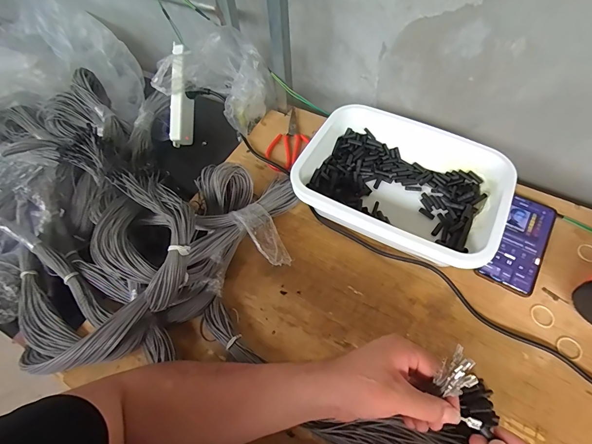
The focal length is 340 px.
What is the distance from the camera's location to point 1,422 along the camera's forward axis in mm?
292

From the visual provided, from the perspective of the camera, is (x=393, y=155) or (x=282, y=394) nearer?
(x=282, y=394)

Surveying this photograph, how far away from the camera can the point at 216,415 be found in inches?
13.95

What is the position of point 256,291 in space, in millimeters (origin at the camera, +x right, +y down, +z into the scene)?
(-59, 103, 500)

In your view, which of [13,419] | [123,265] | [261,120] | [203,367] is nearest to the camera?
[13,419]

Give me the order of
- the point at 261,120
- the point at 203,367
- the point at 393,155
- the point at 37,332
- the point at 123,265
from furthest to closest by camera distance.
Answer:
the point at 261,120, the point at 393,155, the point at 37,332, the point at 123,265, the point at 203,367

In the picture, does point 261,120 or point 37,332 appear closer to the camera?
point 37,332

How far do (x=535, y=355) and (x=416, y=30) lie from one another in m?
0.496

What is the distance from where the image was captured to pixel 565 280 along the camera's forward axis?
18.85 inches

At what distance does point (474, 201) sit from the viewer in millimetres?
521

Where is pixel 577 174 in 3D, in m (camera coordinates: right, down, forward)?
(0.471, -0.080, 0.567)

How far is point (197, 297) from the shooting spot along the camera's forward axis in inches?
18.90

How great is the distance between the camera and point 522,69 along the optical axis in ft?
1.643

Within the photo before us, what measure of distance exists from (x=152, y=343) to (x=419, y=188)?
46.4 cm

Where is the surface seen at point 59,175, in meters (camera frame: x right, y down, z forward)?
(-0.427, -0.084, 0.612)

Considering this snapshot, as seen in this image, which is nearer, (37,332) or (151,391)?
(151,391)

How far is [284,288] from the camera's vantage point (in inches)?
19.62

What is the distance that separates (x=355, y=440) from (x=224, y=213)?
0.328 m

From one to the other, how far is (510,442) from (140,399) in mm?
353

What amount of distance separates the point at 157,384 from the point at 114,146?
0.489 meters

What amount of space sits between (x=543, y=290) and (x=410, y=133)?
12.04 inches

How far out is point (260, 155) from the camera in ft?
2.113

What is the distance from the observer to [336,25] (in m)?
0.596
